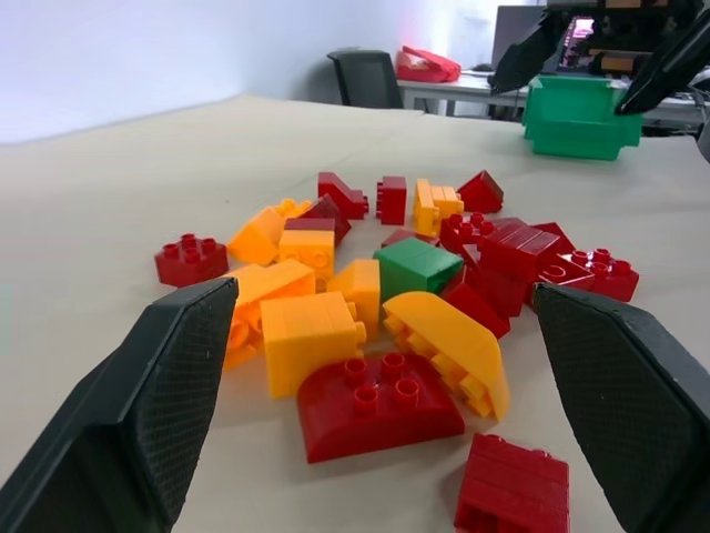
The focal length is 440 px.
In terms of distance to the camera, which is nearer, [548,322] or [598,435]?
[598,435]

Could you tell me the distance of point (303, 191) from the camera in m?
0.405

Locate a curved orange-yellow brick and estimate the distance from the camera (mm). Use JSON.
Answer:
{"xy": [449, 347], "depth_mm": 163}

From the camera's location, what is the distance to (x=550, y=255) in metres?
0.224

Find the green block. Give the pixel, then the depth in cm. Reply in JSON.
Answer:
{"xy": [417, 268], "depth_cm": 21.2}

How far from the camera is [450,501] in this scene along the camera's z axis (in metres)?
0.137

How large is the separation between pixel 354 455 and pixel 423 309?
6.3cm

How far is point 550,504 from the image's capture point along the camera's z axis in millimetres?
118

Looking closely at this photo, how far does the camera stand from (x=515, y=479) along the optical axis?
4.93 inches

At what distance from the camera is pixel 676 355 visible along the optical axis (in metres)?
0.066

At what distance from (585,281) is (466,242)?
0.228 feet

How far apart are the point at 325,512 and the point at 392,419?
35 millimetres

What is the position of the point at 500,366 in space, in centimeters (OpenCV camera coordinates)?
(5.4, 3.6, 16.0)

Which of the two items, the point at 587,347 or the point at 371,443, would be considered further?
the point at 371,443

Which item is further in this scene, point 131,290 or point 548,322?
point 131,290

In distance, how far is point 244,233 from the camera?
269 mm

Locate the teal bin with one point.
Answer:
(580, 116)

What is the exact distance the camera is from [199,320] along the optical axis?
0.078 metres

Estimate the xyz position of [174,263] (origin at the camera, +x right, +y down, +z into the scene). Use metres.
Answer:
(-0.101, -0.002, 0.245)
